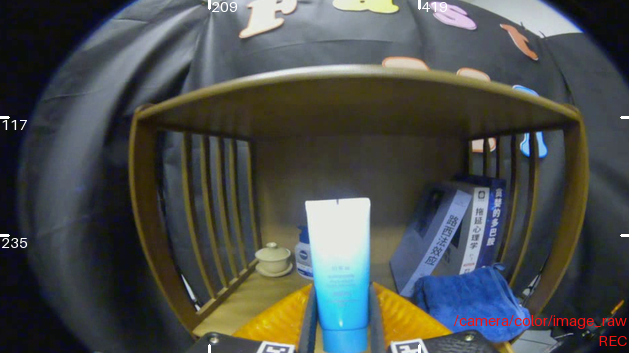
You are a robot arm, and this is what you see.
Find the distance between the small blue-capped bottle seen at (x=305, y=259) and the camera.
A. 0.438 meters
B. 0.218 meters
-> A
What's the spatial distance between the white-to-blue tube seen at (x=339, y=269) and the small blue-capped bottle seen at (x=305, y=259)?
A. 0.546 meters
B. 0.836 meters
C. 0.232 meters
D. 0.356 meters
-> D
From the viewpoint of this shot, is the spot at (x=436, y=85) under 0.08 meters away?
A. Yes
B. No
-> B
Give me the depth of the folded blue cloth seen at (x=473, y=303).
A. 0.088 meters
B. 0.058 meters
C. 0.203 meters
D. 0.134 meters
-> C
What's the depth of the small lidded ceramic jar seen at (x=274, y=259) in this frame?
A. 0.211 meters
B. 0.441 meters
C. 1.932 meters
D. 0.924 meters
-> B
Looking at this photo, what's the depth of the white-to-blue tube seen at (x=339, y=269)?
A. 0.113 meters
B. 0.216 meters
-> A
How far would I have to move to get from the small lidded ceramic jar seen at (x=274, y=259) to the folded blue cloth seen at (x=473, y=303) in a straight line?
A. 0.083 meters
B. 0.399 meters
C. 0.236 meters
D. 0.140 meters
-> B
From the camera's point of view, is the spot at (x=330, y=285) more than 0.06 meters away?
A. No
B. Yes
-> B
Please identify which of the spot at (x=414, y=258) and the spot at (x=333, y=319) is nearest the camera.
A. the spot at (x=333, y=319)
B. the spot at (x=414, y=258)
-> A
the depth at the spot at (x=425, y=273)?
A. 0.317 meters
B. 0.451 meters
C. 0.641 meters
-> A
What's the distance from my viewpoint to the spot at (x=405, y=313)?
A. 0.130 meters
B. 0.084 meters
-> B
